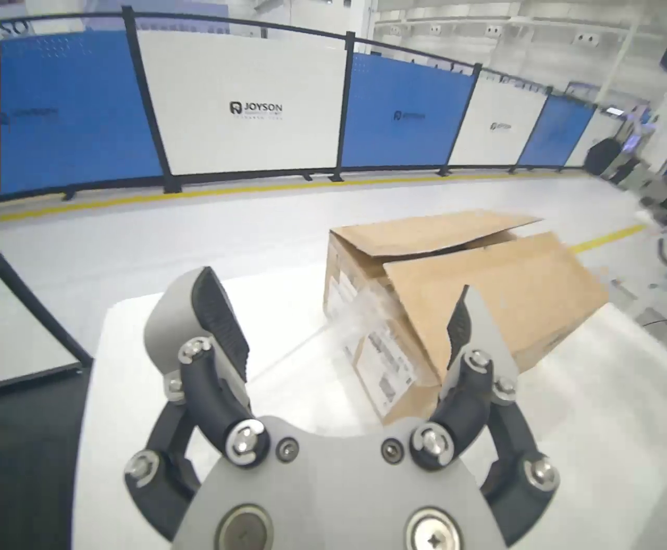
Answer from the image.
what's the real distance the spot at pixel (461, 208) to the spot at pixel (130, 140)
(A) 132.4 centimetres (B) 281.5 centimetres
(B)
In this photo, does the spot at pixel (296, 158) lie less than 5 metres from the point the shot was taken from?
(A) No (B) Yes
(B)
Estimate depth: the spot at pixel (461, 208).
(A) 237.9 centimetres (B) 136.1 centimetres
(A)
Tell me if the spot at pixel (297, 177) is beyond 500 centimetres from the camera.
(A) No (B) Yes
(A)
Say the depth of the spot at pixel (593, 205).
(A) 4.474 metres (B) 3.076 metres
(B)
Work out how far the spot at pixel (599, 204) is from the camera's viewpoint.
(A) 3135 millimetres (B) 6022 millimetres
(A)
